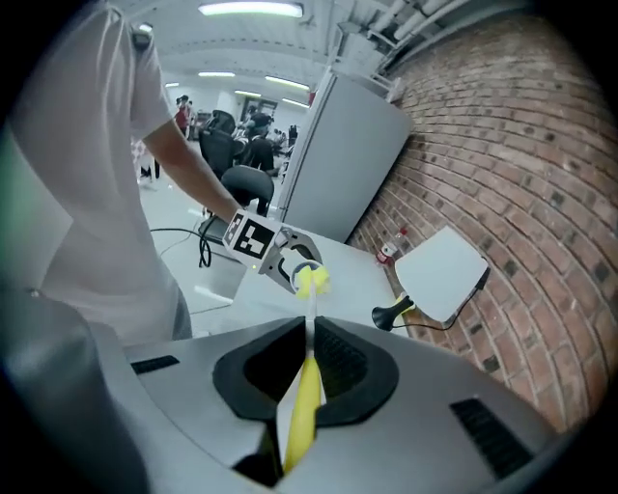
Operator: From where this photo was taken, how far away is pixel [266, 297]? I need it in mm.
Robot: 375 mm
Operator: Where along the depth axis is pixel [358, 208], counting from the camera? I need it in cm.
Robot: 92.1 cm
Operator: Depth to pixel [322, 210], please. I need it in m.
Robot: 0.933 m
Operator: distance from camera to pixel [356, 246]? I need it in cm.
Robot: 103.5 cm
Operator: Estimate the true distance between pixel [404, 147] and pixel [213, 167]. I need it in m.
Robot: 1.445 m
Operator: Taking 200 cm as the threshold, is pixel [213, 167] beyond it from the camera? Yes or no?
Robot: no
